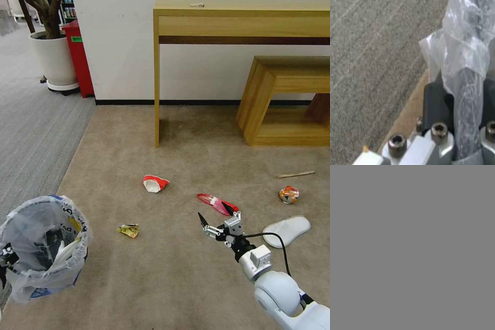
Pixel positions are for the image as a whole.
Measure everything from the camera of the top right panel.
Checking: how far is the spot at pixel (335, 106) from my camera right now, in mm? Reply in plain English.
The distance from the camera to the spot at pixel (335, 106) is 478 mm.
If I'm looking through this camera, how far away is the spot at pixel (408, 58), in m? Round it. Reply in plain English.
The spot at pixel (408, 58) lies at roughly 0.53 m from the camera.
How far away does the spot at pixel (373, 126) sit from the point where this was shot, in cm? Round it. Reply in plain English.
From the viewpoint of this photo, the spot at pixel (373, 126) is 45 cm away.
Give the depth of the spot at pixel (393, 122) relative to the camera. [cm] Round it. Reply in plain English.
The depth of the spot at pixel (393, 122) is 46 cm.
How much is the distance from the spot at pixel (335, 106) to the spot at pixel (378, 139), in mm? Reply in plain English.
The 3D distance between the spot at pixel (335, 106) and the spot at pixel (378, 139) comes to 115 mm.
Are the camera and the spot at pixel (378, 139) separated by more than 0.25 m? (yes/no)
yes
